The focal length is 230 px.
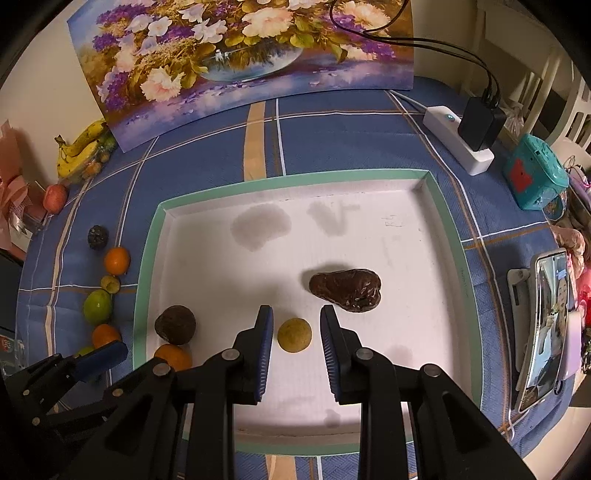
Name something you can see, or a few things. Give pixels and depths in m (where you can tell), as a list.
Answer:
- dark shiny fruit (347, 289): 0.156 m
- small yellow-brown fruit (294, 334): 0.153 m
- charger (481, 124)
- dark brown avocado (175, 324): 0.161 m
- phone (546, 325)
- flower painting (240, 55)

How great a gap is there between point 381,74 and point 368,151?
0.651 feet

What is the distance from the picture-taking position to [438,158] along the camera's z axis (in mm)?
226

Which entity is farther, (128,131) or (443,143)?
(128,131)

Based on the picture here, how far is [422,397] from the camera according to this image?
0.05 metres

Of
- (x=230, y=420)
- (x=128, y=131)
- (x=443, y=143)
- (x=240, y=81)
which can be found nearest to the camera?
(x=230, y=420)

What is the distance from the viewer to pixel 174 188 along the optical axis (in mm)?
257

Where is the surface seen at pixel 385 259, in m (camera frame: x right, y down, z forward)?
(0.079, 0.005, 0.187)

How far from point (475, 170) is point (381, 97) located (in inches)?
7.66

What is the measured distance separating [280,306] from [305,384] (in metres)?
0.07

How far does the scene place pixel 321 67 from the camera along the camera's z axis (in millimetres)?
269

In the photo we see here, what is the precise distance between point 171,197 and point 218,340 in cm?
18.6

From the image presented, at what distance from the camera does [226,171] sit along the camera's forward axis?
24.8cm

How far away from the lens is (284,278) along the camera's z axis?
19.3cm

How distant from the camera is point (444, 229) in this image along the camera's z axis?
0.17m

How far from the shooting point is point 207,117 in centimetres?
32.4

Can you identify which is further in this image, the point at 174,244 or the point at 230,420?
the point at 174,244

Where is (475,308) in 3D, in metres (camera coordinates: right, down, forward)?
(0.142, 0.043, 0.132)
